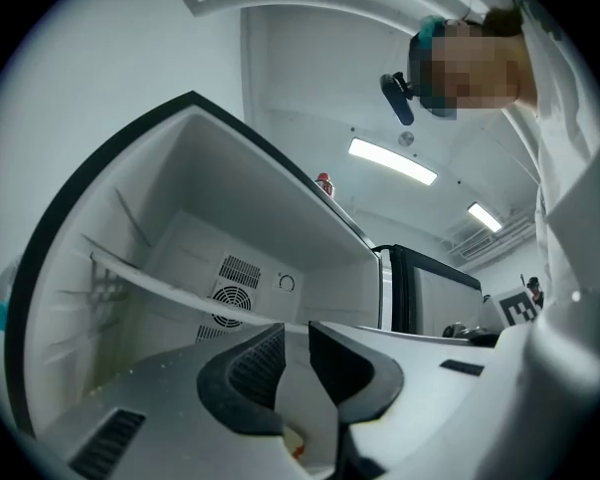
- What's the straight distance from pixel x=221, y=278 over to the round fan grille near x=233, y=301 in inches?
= 2.0
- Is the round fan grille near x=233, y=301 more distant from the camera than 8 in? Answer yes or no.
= yes
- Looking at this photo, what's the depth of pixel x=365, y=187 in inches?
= 97.8
